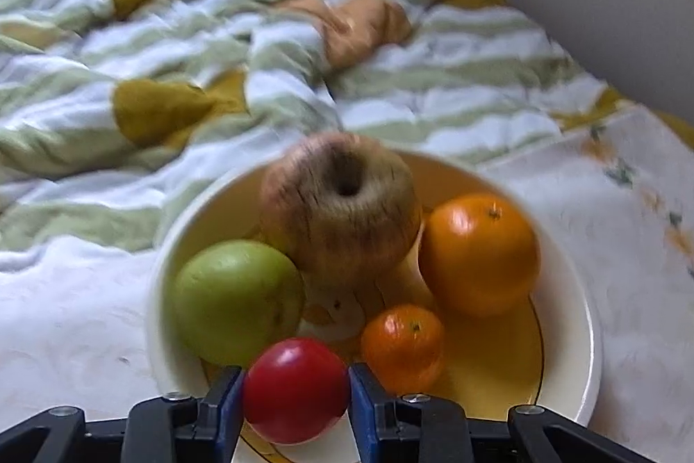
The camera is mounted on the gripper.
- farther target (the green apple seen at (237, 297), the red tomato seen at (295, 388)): The green apple
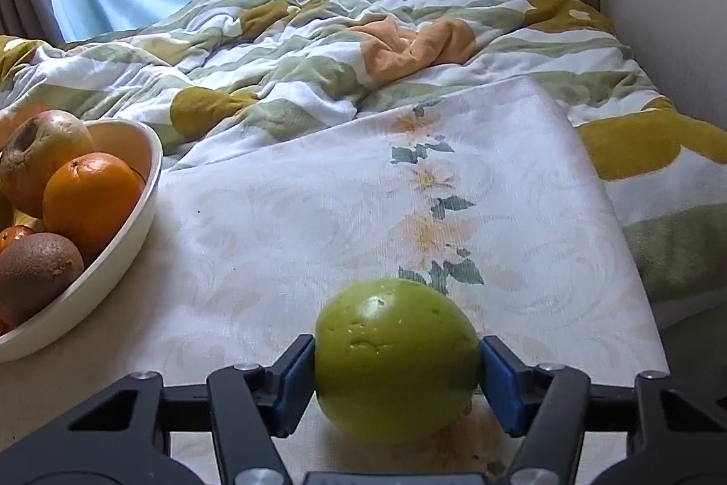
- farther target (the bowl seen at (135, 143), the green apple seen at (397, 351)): The bowl
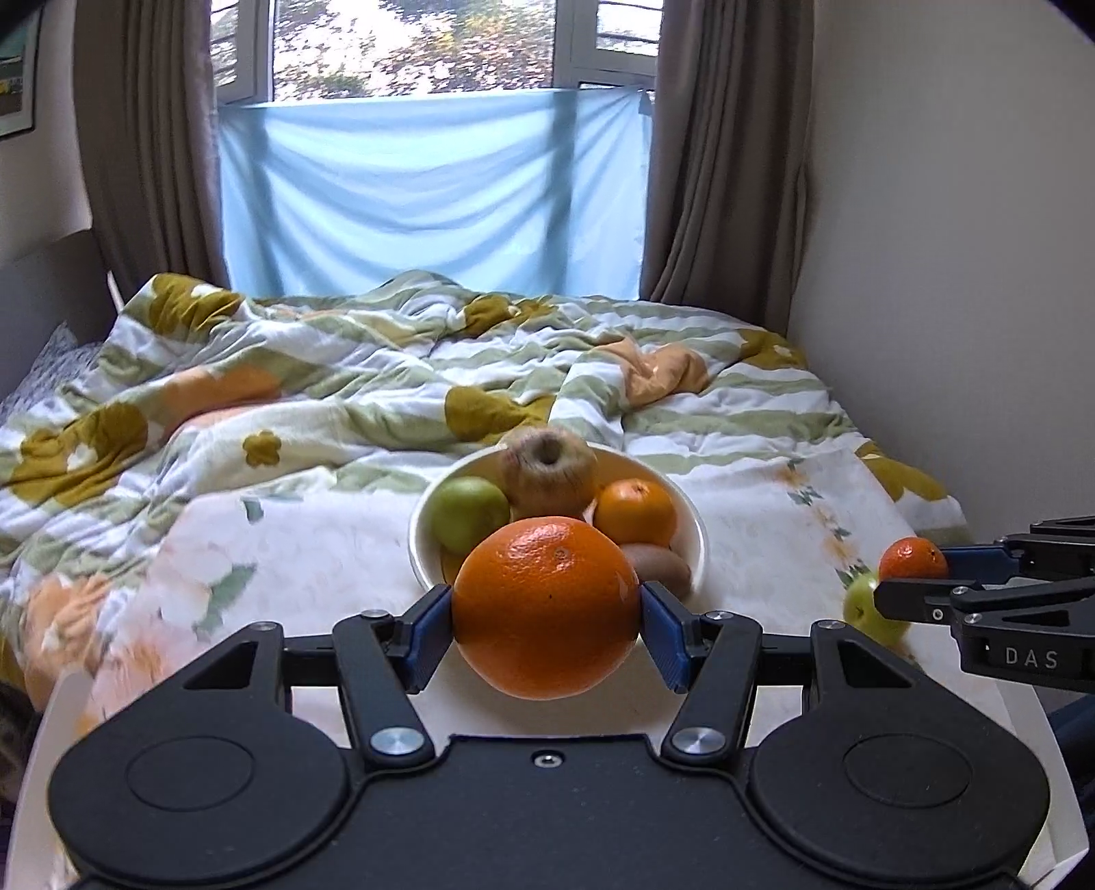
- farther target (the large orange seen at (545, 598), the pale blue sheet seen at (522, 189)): The pale blue sheet
